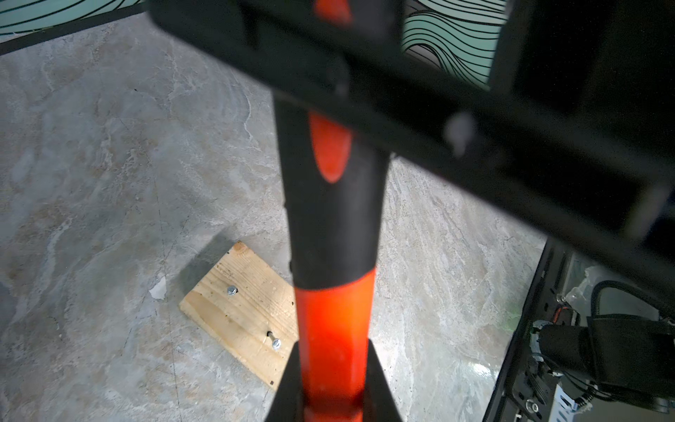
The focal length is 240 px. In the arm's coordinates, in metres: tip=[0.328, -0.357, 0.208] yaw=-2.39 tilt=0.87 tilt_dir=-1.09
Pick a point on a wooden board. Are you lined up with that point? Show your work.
Wooden board: pixel (238, 313)
Spot straight below the gripper: (333, 349)
Gap right in the picture ≈ -0.047 m
Gap up in the picture ≈ 0.013 m
Picture right, in the arm's axes = (cos(yaw), sin(yaw)) = (cos(-2.39), sin(-2.39)) = (-0.731, -0.683)
Picture up, in the arm's axes = (-sin(yaw), cos(yaw)) = (0.683, -0.731)
Move = gap right × picture right + gap up × picture up = -0.047 × (-0.731, -0.683) + 0.013 × (0.683, -0.731) = (0.043, 0.023) m
Target = tip + move = (0.328, -0.357) + (0.043, 0.023) = (0.371, -0.334) m
Length of the move = √(0.043² + 0.023²) = 0.049 m
Lined up (within 0.02 m)? 0.049 ≥ 0.02, so no
